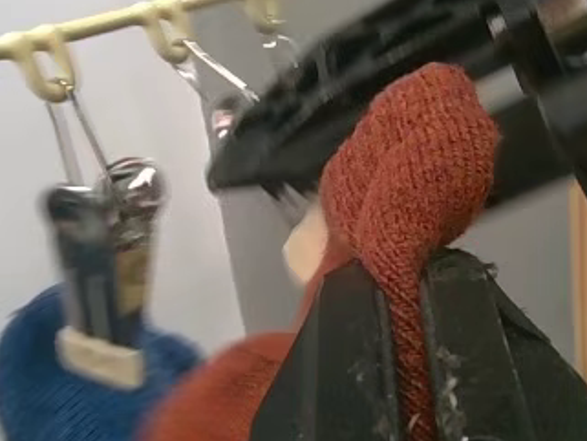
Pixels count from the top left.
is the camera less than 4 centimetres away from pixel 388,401 nope
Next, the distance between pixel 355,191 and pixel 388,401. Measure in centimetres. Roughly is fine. roughly 4 centimetres
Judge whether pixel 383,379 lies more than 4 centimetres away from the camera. yep
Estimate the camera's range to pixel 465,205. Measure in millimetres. Roughly 92 millimetres from the viewpoint.
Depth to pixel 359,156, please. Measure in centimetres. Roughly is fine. 10 centimetres, roughly.
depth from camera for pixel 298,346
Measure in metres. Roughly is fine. About 0.08 metres from the camera.
